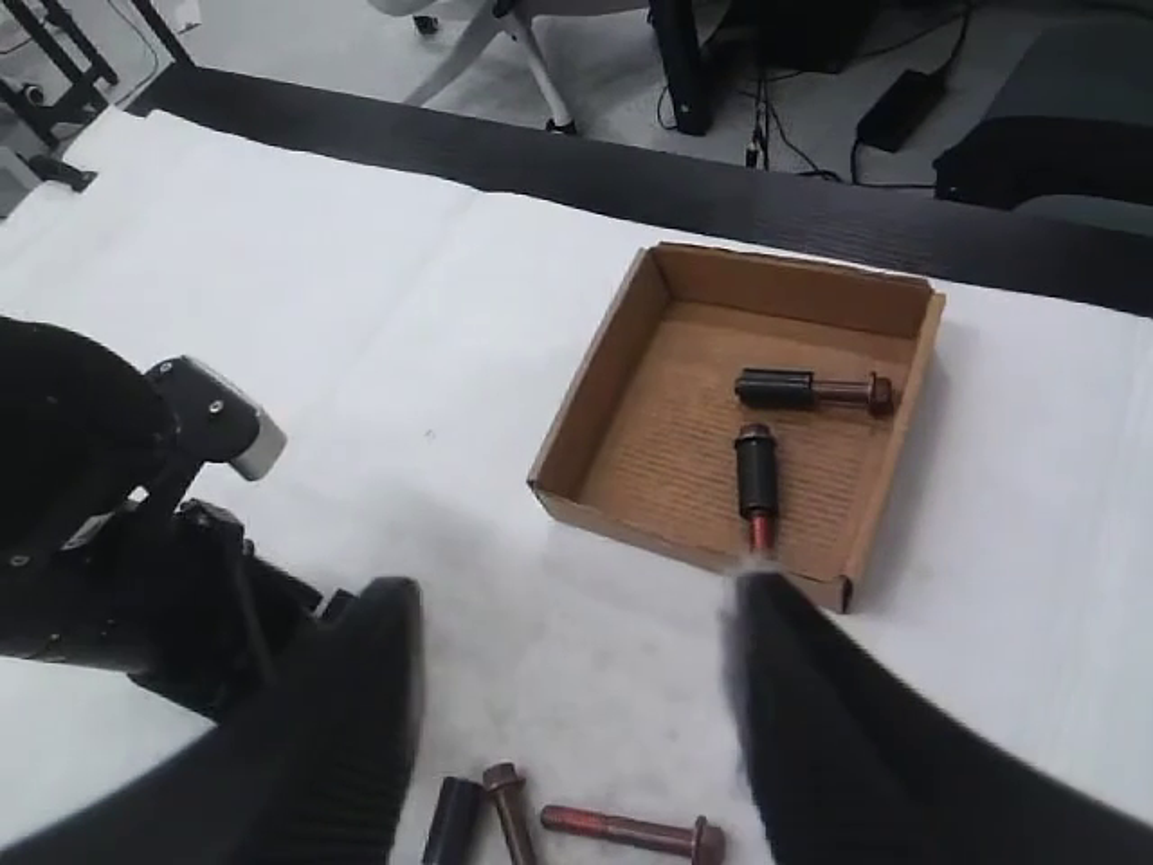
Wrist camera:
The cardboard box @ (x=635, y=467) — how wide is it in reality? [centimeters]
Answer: About 15.6 centimeters across.
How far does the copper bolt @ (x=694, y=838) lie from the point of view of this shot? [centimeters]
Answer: Estimated at 34.2 centimeters.
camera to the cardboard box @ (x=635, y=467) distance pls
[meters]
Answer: About 0.451 meters.
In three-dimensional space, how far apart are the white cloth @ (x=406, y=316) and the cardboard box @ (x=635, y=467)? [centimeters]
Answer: I'd say 19.3 centimeters.
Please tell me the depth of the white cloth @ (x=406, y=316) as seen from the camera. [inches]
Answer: Approximately 21.8 inches.
